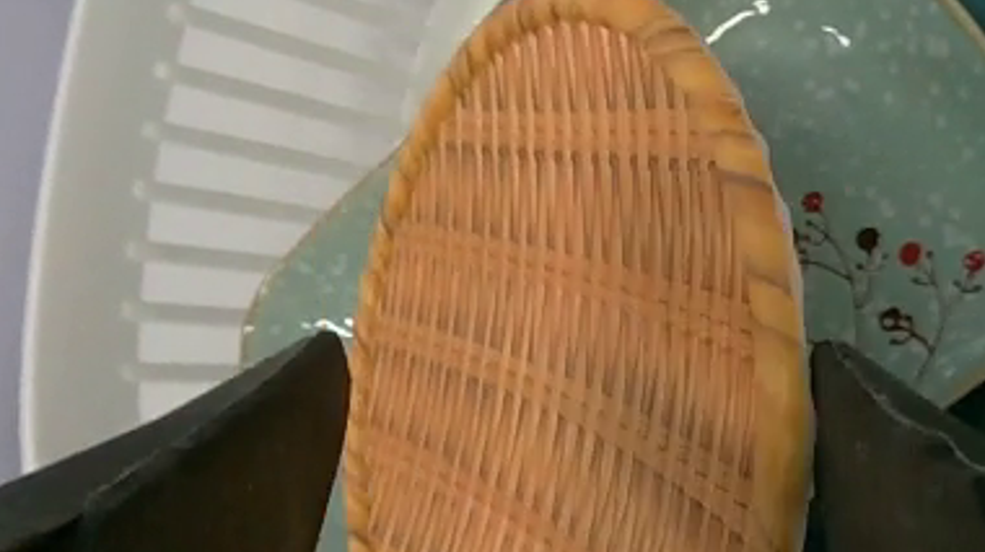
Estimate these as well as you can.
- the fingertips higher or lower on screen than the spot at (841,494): Higher.
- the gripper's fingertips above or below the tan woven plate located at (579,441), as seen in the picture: Above.
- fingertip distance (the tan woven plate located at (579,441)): 6 centimeters.
